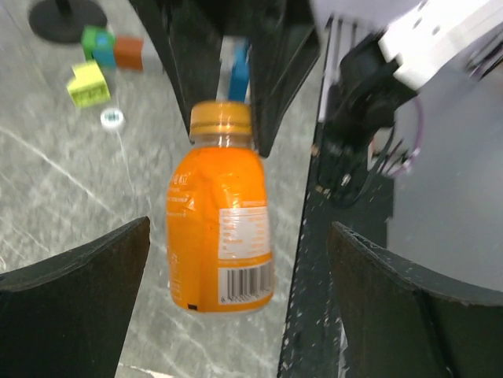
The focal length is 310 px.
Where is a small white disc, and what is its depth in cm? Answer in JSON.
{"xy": [112, 117], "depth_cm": 40.4}
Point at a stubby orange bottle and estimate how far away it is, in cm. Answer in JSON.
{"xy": [217, 216], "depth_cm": 15.8}
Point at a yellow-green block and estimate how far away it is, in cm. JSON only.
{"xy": [88, 90], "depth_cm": 40.7}
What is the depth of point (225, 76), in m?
0.478
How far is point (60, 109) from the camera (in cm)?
40.9
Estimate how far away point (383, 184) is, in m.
0.439
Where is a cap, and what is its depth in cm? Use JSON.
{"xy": [212, 117], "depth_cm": 16.4}
